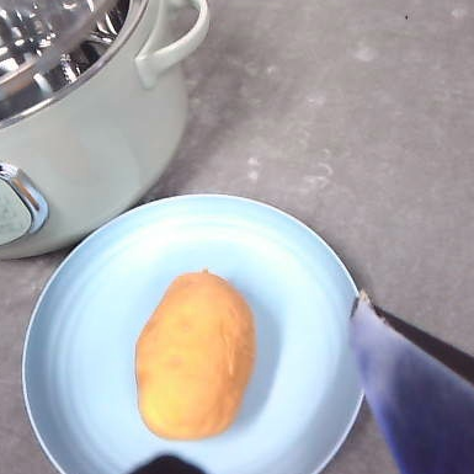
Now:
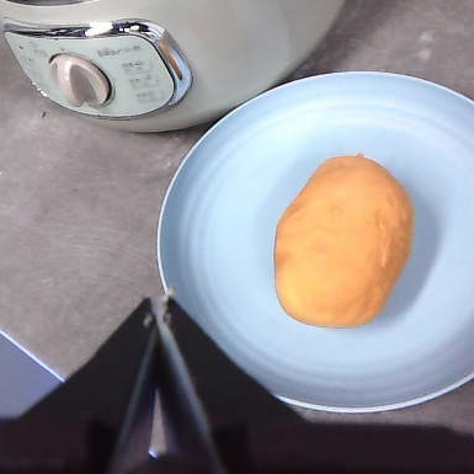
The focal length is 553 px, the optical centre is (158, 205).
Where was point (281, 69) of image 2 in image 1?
[133, 194]
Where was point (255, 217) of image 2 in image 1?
[119, 335]
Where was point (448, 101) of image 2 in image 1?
[274, 217]
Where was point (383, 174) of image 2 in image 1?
[224, 288]
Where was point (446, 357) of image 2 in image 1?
[297, 455]
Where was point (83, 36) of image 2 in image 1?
out of view
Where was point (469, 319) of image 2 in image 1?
[312, 414]
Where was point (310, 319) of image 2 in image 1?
[173, 435]
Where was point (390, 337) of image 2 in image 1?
[249, 442]
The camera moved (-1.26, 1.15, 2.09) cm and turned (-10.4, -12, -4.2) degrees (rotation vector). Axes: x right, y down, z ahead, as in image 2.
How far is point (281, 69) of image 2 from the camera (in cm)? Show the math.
In image 1: (133, 194)
Lens distortion: small
Corrected for the turn = (133, 194) rotated by (10.4, 12, 4.2) degrees = (255, 93)
Shift in x = 255 - 281 = -26 px
Pixels from centre = 255 - 158 = 97 px
Depth = (focal length * move right - pixels from centre * move ahead) / shift = (553 * (-1.26) - 97 * 2.09) / (-26) = (-696.78 - 202.73) / (-26) = -899.51 / (-26) = 34.6 cm
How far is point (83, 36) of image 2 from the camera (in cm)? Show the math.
In image 1: out of view, so can't triangulate
Estimated depth ~ 30.8 cm
